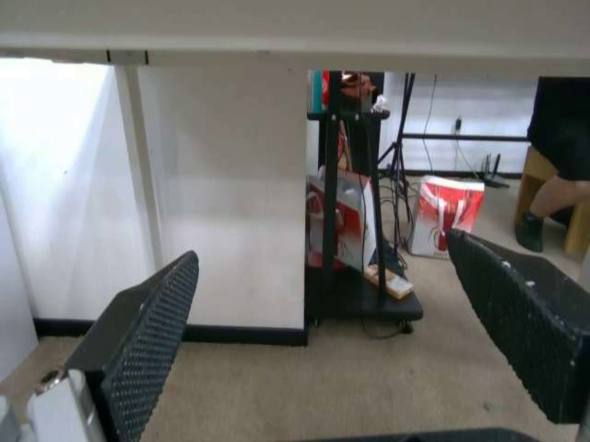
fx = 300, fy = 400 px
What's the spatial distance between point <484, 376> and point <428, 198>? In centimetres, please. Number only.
71.3
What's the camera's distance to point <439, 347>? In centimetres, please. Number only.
102.0
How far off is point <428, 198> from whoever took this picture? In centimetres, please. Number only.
147.0
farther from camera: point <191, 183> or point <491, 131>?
point <491, 131>
